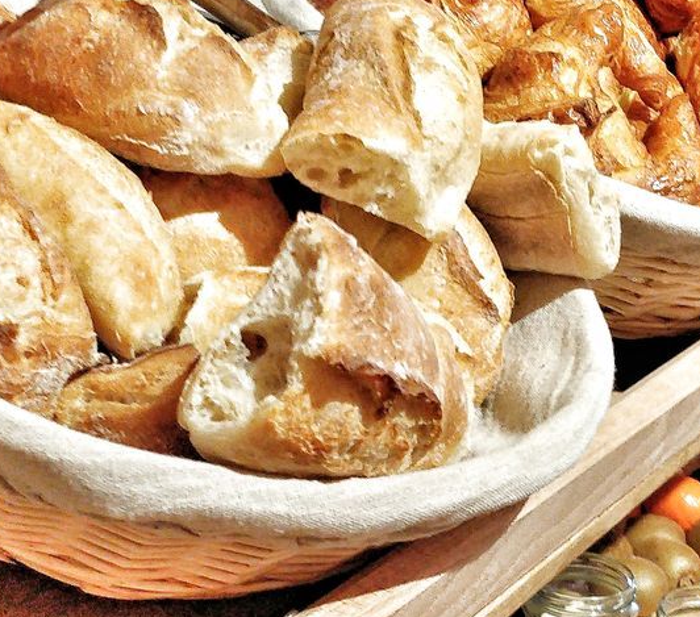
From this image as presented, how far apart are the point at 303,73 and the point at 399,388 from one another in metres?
0.25

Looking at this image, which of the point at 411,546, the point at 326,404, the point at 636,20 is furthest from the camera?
the point at 636,20

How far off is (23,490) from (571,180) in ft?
1.16

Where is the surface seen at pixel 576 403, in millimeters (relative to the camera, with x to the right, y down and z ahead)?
(110, 46, 636)

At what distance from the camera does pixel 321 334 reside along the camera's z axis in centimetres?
50

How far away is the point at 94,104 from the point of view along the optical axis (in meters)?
0.62

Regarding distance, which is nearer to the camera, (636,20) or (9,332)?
(9,332)

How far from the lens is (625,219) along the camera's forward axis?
85cm

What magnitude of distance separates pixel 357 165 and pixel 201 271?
89 millimetres

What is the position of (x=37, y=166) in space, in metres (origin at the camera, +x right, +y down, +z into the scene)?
(-0.14, -0.06, 0.58)

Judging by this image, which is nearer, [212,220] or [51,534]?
[51,534]

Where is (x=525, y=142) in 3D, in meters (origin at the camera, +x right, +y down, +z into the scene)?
(0.09, -0.08, 0.70)

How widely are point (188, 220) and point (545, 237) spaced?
0.20 metres

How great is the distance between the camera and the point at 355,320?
51cm

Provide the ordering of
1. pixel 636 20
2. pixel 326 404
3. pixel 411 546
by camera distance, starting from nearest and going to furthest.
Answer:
pixel 326 404 < pixel 411 546 < pixel 636 20

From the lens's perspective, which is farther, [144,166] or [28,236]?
[144,166]

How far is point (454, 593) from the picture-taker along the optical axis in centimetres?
64

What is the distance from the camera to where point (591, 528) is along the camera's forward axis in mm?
794

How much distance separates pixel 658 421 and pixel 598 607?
0.36m

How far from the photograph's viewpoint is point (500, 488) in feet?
1.86

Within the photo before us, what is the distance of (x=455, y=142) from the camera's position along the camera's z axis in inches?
25.4

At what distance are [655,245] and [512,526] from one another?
0.91ft

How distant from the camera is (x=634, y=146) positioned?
0.92m
